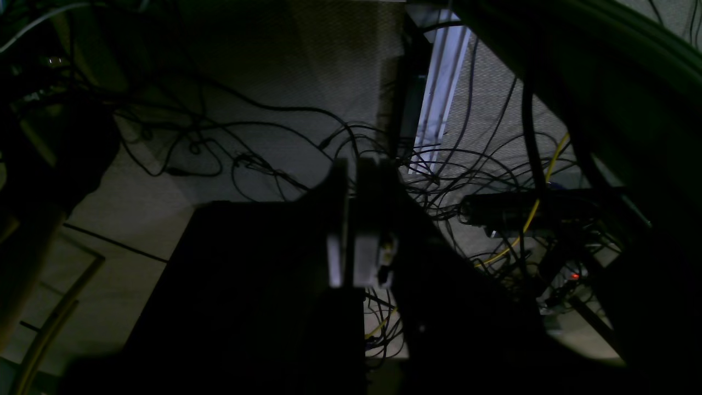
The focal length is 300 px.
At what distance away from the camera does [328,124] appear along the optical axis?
2.240 ft

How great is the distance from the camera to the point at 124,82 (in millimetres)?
629

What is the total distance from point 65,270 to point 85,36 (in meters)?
1.038

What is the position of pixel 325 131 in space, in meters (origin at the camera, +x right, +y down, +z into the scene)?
(-0.073, -0.161, 0.697)

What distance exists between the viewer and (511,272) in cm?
113.2

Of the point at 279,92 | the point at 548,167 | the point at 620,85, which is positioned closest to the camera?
the point at 620,85

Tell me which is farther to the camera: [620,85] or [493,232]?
[493,232]

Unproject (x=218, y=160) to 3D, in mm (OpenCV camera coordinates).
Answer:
(-359, -104, 770)

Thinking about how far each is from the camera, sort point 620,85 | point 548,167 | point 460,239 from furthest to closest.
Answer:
point 460,239 → point 548,167 → point 620,85

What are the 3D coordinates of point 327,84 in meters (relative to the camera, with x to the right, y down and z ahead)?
(-0.060, -0.242, 0.618)

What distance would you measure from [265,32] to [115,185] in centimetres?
65.4

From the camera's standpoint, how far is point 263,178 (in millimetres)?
806

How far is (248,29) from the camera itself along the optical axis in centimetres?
54.9

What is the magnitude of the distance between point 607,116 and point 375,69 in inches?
18.94

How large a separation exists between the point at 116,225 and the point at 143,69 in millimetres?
621

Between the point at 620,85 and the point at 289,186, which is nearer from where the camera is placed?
the point at 620,85

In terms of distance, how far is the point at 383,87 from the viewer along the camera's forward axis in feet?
2.027

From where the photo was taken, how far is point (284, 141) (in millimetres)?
721

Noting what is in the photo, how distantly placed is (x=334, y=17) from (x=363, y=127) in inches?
8.96

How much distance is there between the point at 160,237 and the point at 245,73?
71.4cm

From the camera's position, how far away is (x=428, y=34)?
1.691 ft

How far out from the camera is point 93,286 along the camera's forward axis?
4.006ft

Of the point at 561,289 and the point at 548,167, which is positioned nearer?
the point at 548,167
